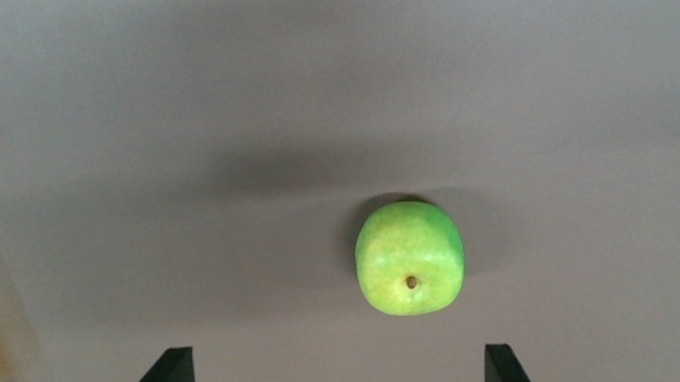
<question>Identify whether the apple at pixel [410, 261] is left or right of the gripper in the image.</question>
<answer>Right</answer>
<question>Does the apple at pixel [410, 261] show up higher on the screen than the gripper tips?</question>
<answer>Yes</answer>
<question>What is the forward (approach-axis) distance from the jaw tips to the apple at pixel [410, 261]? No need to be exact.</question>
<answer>0.17 metres</answer>
